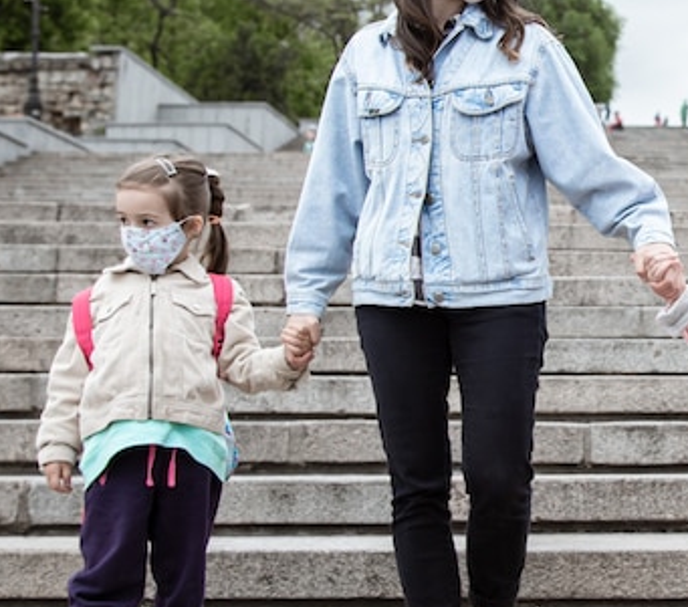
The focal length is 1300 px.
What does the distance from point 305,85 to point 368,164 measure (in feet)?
123

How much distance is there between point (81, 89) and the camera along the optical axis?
21.1 metres

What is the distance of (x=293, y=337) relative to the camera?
3077 mm

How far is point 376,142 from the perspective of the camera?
3.06 metres

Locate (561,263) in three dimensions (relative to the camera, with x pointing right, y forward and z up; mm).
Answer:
(1153, 6799, 213)

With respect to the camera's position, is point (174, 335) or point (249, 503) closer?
point (174, 335)

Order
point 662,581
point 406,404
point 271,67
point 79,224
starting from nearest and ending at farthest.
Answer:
point 406,404
point 662,581
point 79,224
point 271,67

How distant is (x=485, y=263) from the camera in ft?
9.50

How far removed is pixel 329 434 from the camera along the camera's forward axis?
15.2 feet

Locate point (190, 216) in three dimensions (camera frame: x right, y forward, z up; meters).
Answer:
(-0.40, 3.40, 0.23)

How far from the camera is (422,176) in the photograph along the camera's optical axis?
9.71 feet

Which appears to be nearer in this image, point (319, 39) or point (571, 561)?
point (571, 561)

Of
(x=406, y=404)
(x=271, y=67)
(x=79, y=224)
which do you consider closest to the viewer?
(x=406, y=404)

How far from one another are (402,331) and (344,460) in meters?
1.75

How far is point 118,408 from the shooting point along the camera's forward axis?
3.23 m

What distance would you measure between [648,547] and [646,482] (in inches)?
13.6

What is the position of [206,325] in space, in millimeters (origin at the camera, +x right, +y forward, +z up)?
(-350, 3361, -57)

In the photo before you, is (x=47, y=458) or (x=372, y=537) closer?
(x=47, y=458)

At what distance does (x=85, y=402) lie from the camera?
329cm

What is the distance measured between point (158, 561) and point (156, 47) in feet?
122

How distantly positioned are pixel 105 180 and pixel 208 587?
8964mm

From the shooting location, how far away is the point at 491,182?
2944 millimetres

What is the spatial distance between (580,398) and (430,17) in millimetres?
2299
